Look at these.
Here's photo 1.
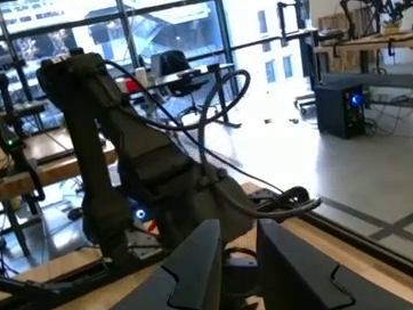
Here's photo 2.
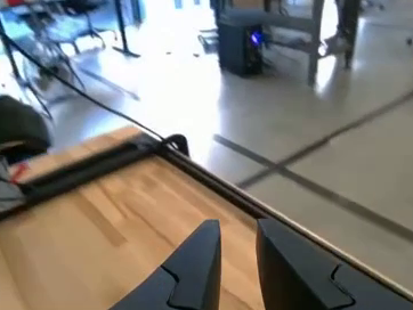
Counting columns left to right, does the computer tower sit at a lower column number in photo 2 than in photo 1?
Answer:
Yes.
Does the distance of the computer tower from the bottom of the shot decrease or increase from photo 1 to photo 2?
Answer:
Increase.
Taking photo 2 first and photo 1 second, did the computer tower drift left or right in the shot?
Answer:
Right.
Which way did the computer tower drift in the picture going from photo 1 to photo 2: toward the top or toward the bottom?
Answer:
Toward the top.
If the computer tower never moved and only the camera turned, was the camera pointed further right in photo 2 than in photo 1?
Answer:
Yes.
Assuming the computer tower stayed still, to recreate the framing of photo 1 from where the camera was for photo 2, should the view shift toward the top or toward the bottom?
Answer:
Toward the top.
